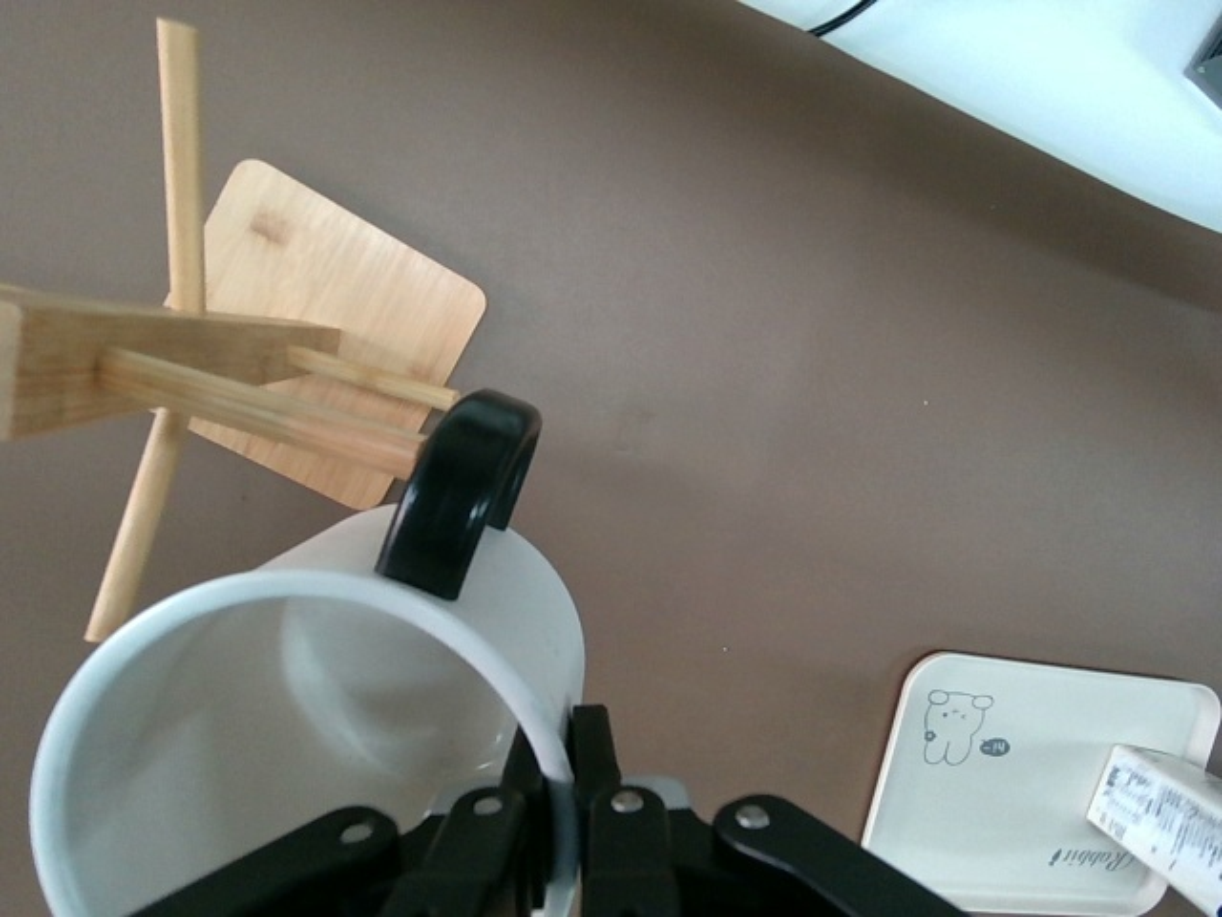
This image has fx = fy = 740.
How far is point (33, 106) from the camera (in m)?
0.406
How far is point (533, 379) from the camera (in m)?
0.481
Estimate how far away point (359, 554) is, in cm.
14.1
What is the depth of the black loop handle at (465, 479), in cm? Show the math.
Actual span ≈ 3.9 cm
Edges: (423, 589), (500, 393)
Span in pixels = √((500 − 423)² + (589 − 393)²) = 211 px
Distance from the camera = focal length × actual span / span in pixels = 740 × 3.9 / 211 = 13.7 cm
